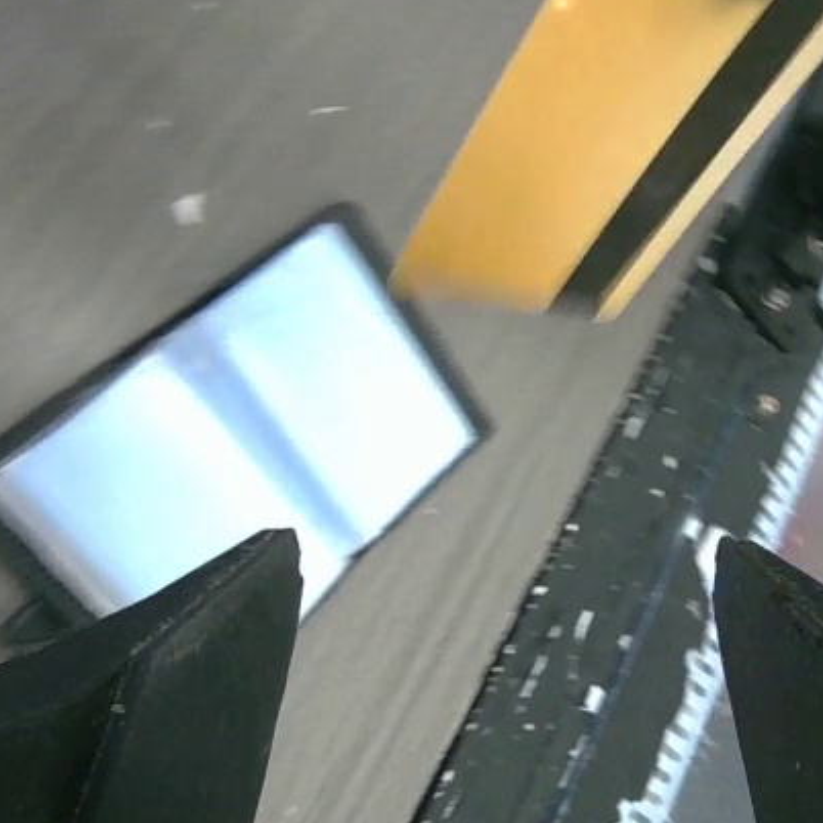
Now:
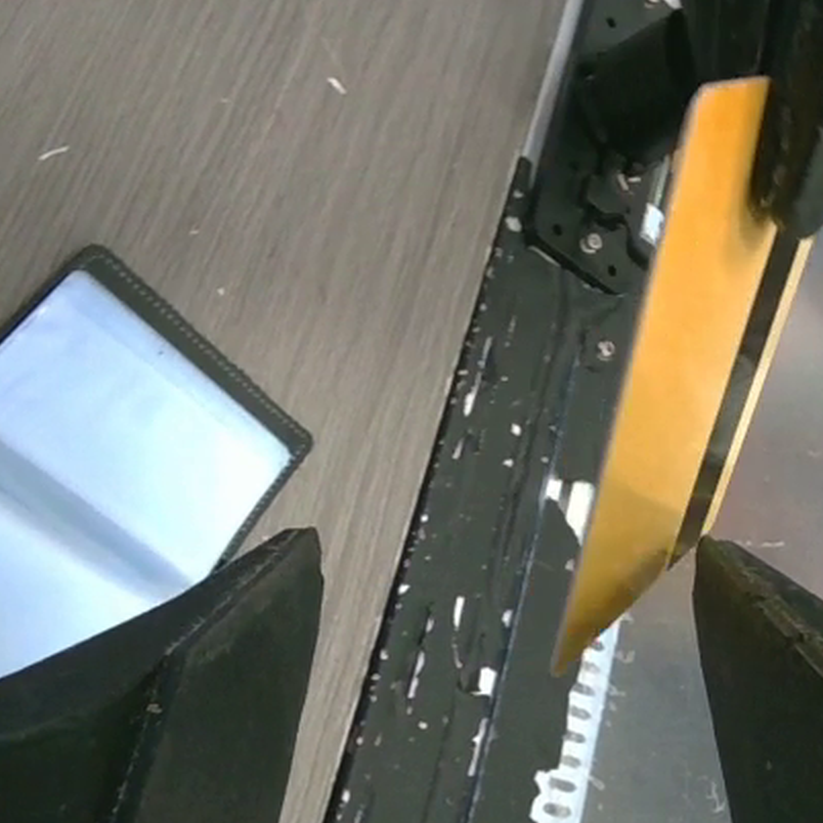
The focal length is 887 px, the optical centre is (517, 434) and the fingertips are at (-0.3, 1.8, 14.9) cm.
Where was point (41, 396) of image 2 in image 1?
[277, 329]
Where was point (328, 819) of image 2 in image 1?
[428, 795]
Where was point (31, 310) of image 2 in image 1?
[280, 249]
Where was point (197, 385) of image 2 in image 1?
[411, 352]
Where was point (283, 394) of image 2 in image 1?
[478, 378]
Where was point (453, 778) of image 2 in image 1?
[545, 786]
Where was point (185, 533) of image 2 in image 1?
[370, 487]
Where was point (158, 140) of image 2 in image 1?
[421, 116]
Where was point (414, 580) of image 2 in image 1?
[552, 584]
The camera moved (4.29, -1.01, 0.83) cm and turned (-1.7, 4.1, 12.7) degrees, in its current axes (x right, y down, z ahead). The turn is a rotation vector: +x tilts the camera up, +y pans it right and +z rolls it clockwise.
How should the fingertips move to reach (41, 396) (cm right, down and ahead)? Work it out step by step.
Same point in image 1: (277, 329)
Lens distortion: small
With the camera's turn undone = (277, 329) rotated by (1.7, -4.1, -12.7) degrees = (186, 364)
Disparity in x = 186 − 41 = 145 px
Pixels from centre = 186 − 517 = -331 px
Depth = (focal length × move right − pixels from centre × move ahead) / disparity = (887 × 4.29 − (-331) × 0.83) / 145 = (3805.23 − (-274.73)) / 145 = 4079.96 / 145 = 28.1 cm
Right of the camera = (x − centre x) × depth / focal length = (41 − 517) × 28.1 / 887 = -15.1 cm
Down from the camera = (y − centre y) × depth / focal length = (396 − 434) × 28.1 / 887 = -1.2 cm
From the fingertips = (right, down, depth) − fingertips = (-15.1, -1.2, 28.1) − (-0.3, 1.8, 14.9) = (-14.8, -3.0, 13.2) cm
Between the fingers? no
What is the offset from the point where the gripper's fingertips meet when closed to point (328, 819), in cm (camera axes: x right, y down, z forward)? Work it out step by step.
Same point in image 1: (428, 795)
Lens distortion: small
With the camera's turn undone = (428, 795) rotated by (1.7, -4.1, -12.7) degrees = (444, 785)
Disparity in x = 444 − 328 = 116 px
Pixels from centre = 444 − 517 = -73 px
Depth = (focal length × move right − pixels from centre × move ahead) / disparity = (887 × 4.29 − (-73) × 0.83) / 116 = (3805.23 − (-60.59)) / 116 = 3865.82 / 116 = 33.3 cm
Right of the camera = (x − centre x) × depth / focal length = (328 − 517) × 33.3 / 887 = -7.1 cm
Down from the camera = (y − centre y) × depth / focal length = (819 − 434) × 33.3 / 887 = 14.5 cm
From the fingertips = (right, down, depth) − fingertips = (-7.1, 14.5, 33.3) − (-0.3, 1.8, 14.9) = (-6.8, 12.7, 18.4) cm
Between the fingers? no
